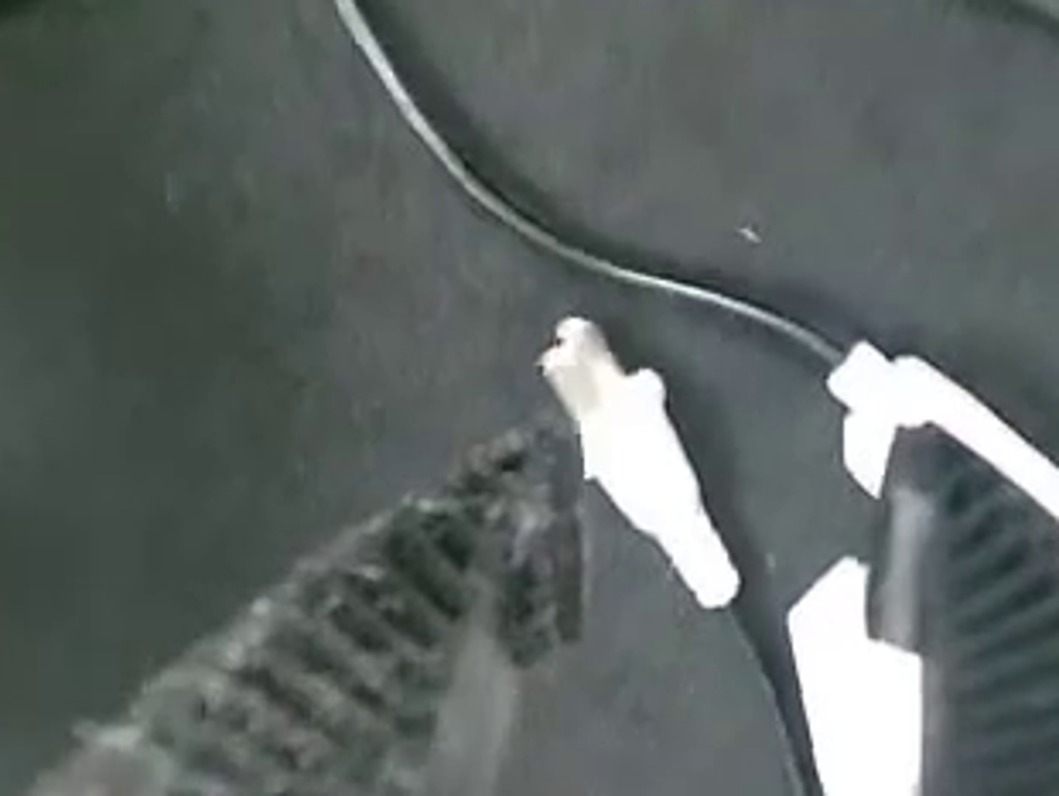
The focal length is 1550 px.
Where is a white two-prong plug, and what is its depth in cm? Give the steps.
Position in the image: (643, 473)
Endpoints: (580, 320), (688, 590)
Size in pixels = √((688 − 580)² + (590 − 320)²) = 291 px
Real size ≈ 5.2 cm
Depth = focal length × real size ÷ size in pixels = 1550 × 5.2 ÷ 291 = 27.7 cm
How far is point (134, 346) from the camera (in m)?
0.265
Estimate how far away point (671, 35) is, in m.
0.255
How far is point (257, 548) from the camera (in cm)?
27.1
